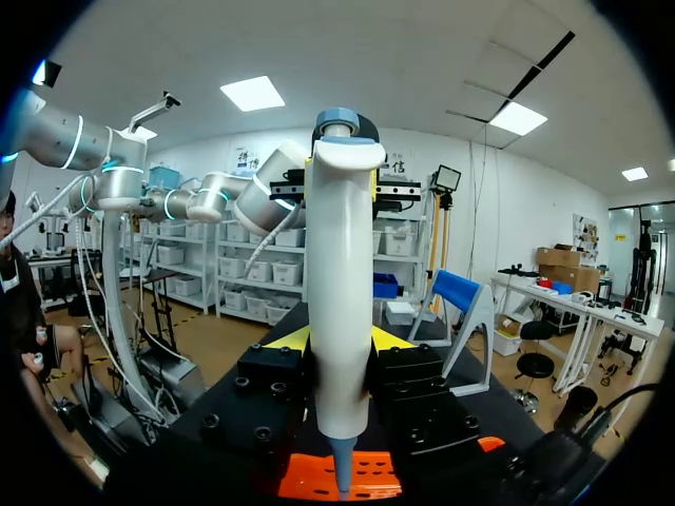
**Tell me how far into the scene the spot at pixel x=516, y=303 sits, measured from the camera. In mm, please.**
2484 mm

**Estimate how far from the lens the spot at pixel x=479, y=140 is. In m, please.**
2.474 m

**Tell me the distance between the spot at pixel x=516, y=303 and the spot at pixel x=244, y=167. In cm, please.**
449.5 cm

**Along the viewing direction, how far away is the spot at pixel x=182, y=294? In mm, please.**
2505 mm

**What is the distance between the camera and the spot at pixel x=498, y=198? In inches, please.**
100.0 in

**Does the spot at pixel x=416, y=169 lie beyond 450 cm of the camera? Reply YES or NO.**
NO

